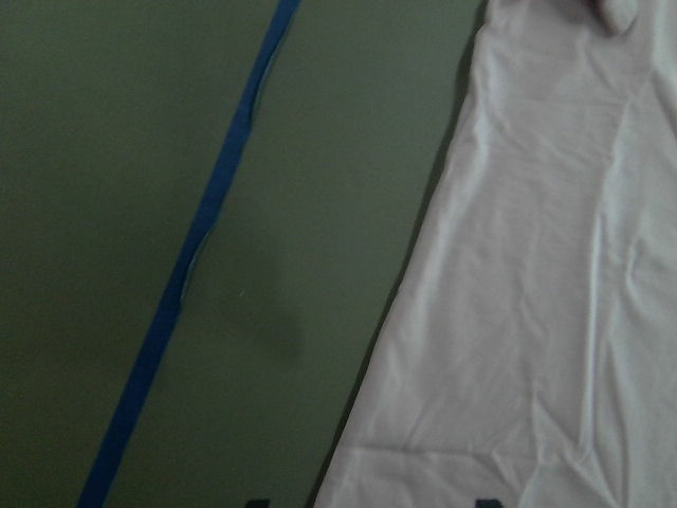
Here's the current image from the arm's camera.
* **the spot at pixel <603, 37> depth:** 0.30m.
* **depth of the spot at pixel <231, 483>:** 0.22m.
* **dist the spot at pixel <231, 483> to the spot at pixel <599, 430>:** 0.20m.
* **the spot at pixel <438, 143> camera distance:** 0.26m.
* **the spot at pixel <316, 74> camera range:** 0.25m.
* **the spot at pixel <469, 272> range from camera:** 0.26m.
